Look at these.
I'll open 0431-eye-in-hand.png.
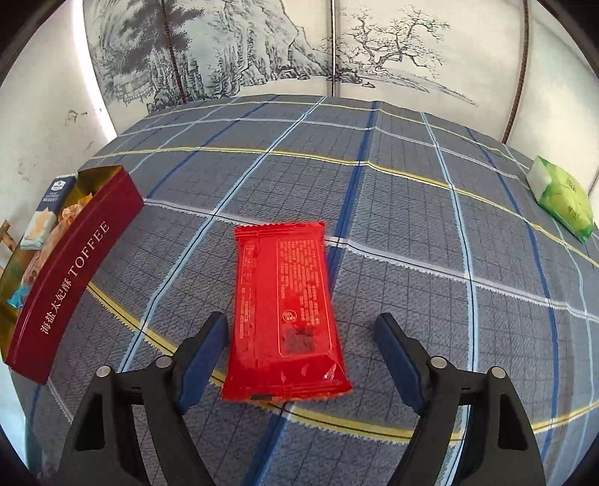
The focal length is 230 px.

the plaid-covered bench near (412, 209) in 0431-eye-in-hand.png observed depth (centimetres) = 18
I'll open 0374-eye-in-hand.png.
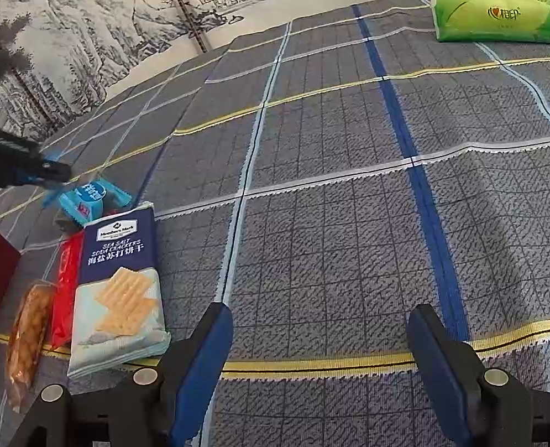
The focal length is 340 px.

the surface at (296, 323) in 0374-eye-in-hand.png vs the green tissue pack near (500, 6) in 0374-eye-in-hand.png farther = green tissue pack near (500, 6) in 0374-eye-in-hand.png
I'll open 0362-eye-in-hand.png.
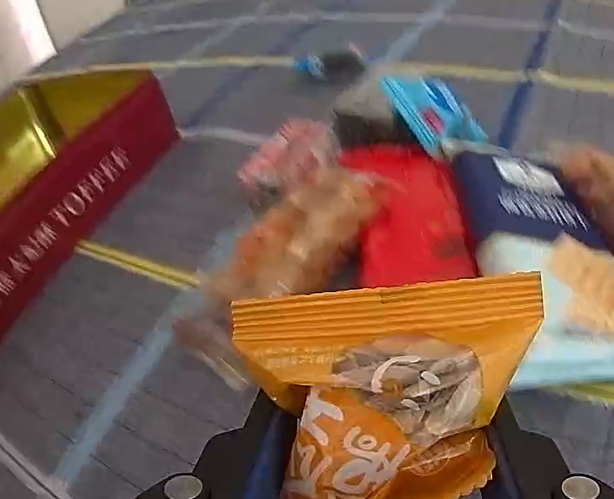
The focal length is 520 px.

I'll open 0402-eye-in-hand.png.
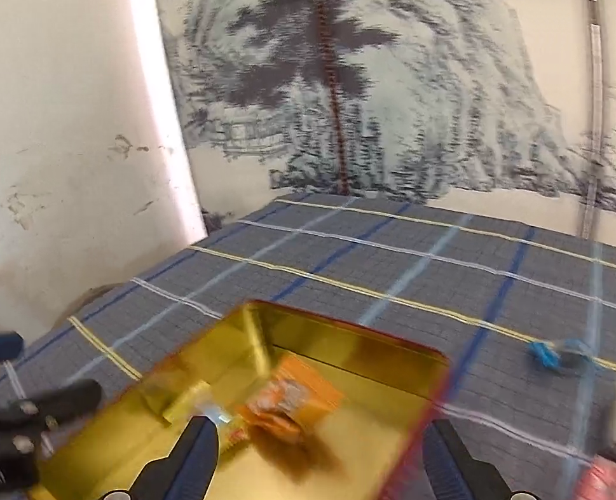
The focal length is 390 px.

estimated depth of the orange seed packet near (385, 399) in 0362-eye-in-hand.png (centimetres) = 9
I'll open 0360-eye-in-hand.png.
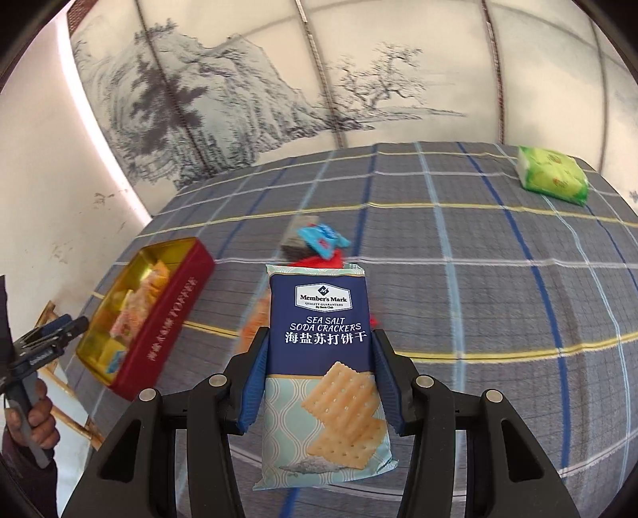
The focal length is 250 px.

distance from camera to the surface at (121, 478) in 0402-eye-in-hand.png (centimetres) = 22
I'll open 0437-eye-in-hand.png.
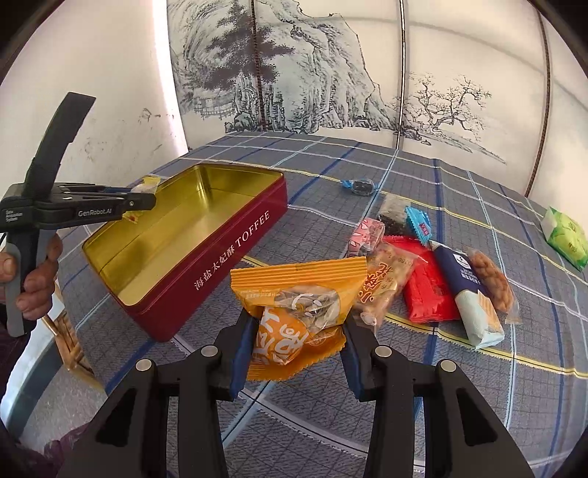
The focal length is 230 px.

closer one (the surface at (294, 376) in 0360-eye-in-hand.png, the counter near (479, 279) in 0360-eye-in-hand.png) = surface at (294, 376) in 0360-eye-in-hand.png
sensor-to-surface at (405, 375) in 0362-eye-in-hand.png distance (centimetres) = 9
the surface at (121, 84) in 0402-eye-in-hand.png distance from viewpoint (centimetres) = 94
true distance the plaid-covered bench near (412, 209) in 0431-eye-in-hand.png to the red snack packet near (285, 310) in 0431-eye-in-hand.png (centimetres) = 14
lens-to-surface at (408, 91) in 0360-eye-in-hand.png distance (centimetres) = 50
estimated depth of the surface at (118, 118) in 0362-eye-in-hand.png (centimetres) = 28
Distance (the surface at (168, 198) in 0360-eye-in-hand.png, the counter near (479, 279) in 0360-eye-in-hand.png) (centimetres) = 114
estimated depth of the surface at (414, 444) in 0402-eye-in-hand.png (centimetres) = 18
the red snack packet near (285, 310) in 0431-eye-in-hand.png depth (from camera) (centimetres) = 11
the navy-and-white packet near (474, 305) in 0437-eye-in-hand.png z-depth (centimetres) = 14
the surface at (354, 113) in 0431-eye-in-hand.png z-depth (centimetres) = 33
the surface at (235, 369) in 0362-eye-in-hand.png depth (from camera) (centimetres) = 19
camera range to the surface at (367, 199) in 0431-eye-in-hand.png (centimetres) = 18
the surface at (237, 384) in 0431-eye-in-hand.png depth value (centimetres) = 9
